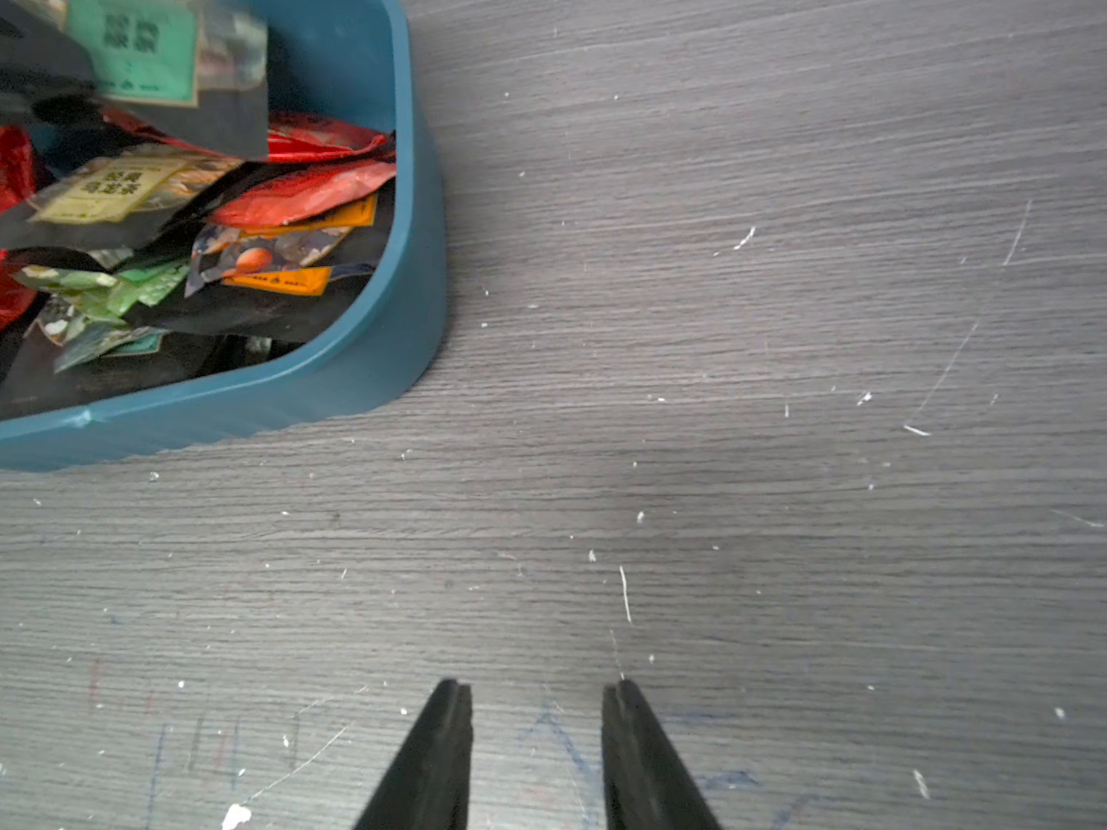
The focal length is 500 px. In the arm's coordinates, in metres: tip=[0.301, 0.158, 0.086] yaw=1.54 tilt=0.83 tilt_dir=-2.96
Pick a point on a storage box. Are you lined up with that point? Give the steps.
Storage box: at (359, 370)
Spot straight below the gripper: (604, 662)
Offset right in the picture ≈ -0.072 m
Offset up in the picture ≈ 0.084 m
Picture right, in the arm's axes = (cos(yaw), sin(yaw)) = (cos(1.54), sin(1.54)) = (0.031, 1.000)
Picture up, in the arm's axes = (-sin(yaw), cos(yaw)) = (-1.000, 0.031)
Move = offset right · picture right + offset up · picture up = -0.072 · (0.031, 1.000) + 0.084 · (-1.000, 0.031) = (-0.086, -0.069) m
Goal = tip + move = (0.301, 0.158) + (-0.086, -0.069) = (0.215, 0.089) m
Distance to move = √((-0.086)² + (-0.069)²) = 0.110 m
Lined up (within 0.02 m)? 0.110 ≥ 0.02, so no
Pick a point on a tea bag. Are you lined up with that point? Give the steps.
Tea bag: at (135, 45)
Spot straight below the gripper: (604, 662)
Offset right in the picture ≈ -0.124 m
Offset up in the picture ≈ 0.164 m
Picture right, in the arm's axes = (cos(yaw), sin(yaw)) = (cos(1.54), sin(1.54)) = (0.031, 1.000)
Picture up, in the arm's axes = (-sin(yaw), cos(yaw)) = (-1.000, 0.031)
Move = offset right · picture right + offset up · picture up = -0.124 · (0.031, 1.000) + 0.164 · (-1.000, 0.031) = (-0.168, -0.119) m
Goal = tip + move = (0.301, 0.158) + (-0.168, -0.119) = (0.133, 0.039) m
Distance to move = √((-0.168)² + (-0.119)²) = 0.206 m
Lined up (within 0.02 m)? 0.206 ≥ 0.02, so no
